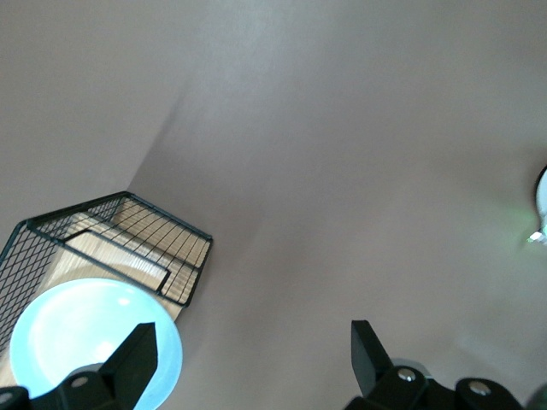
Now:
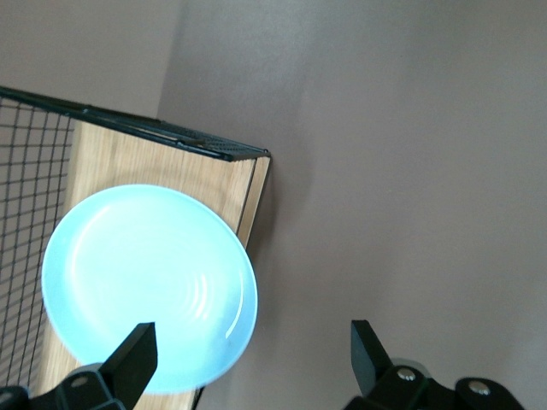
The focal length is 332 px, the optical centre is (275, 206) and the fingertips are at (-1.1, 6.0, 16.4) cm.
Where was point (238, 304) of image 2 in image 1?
[165, 369]
